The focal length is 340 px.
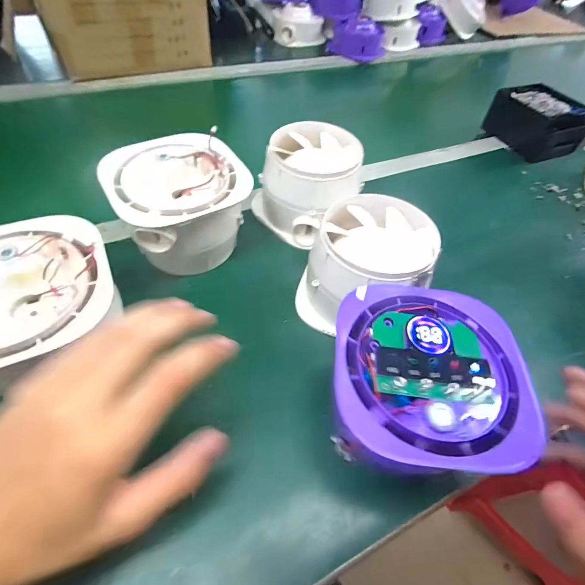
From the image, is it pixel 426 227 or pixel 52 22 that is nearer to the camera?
pixel 426 227

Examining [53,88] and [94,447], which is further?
[53,88]

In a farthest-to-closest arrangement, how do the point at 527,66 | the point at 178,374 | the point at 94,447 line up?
the point at 527,66 > the point at 178,374 > the point at 94,447

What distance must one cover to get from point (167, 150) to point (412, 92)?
1.160 m

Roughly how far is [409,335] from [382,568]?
1049 millimetres

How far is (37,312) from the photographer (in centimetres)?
29.0

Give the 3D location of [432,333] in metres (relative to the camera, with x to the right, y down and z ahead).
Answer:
(0.107, 0.032, 0.257)

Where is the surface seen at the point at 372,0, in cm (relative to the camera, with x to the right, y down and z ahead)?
(20.1, -73.0, 85.1)

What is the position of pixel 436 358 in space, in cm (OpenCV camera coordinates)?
(10.5, 4.8, 24.6)

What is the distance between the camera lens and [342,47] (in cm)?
84.4

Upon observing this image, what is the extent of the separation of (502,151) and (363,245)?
18.53 inches

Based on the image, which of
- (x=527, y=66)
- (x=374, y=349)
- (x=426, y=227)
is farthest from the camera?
(x=527, y=66)

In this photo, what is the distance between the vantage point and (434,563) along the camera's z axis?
91.8 cm

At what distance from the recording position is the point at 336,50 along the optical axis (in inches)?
33.60

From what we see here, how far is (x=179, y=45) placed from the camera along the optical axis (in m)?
0.685

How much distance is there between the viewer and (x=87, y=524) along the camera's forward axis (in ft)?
0.509

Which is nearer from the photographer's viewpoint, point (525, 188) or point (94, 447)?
point (94, 447)

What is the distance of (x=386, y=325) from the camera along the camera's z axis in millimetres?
265

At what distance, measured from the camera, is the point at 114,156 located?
360 millimetres

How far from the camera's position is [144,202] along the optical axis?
33.5 centimetres

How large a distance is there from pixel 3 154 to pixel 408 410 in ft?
4.106

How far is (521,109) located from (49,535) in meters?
0.810

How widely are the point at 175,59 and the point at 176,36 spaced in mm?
40
